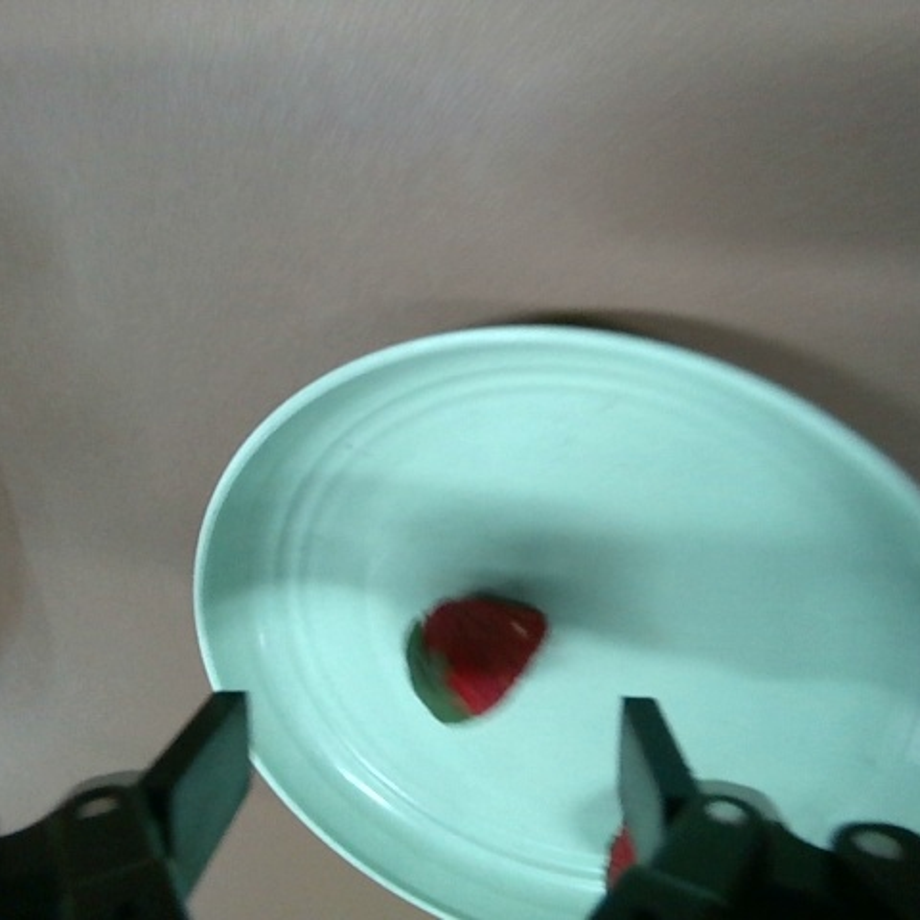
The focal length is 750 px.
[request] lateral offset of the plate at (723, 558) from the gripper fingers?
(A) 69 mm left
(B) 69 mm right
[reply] (B) 69 mm right
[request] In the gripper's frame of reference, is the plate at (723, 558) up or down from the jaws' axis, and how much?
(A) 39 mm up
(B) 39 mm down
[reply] (A) 39 mm up
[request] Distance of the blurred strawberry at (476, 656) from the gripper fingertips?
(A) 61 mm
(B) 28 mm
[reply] (B) 28 mm
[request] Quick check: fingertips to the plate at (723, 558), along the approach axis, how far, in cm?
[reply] 1.8 cm
